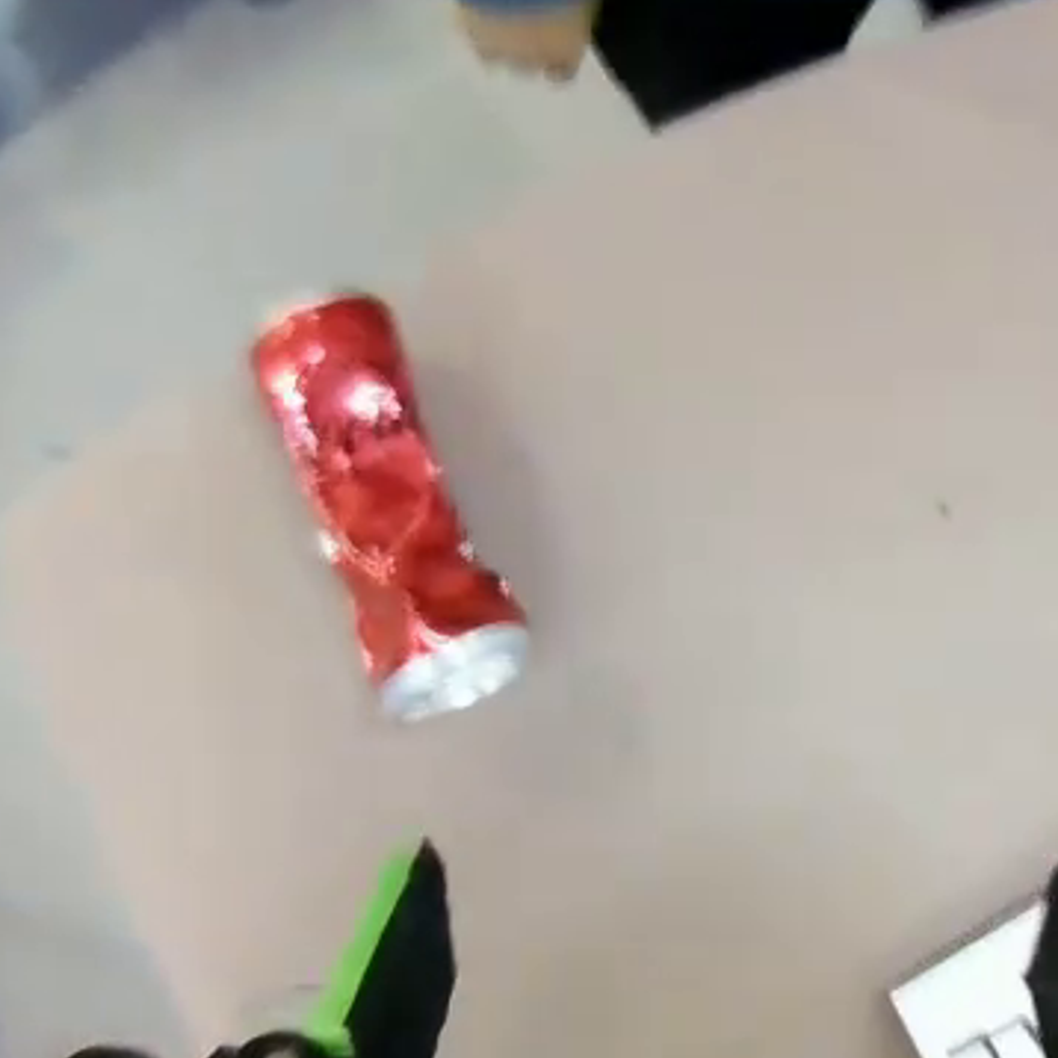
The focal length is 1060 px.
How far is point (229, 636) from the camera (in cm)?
34.7
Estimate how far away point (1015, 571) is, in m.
0.357
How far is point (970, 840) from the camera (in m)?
0.346
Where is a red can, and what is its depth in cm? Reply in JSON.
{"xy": [379, 539], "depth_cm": 30.5}
